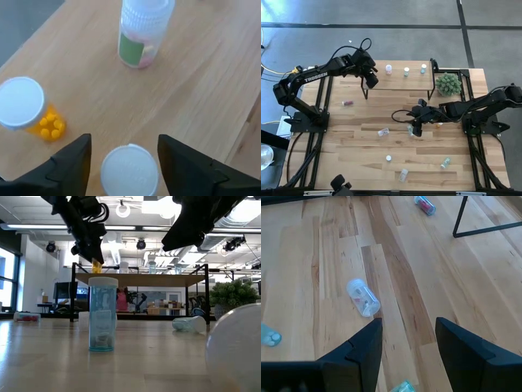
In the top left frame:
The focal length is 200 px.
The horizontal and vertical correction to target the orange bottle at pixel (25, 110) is 51 mm to the left and 23 mm up.
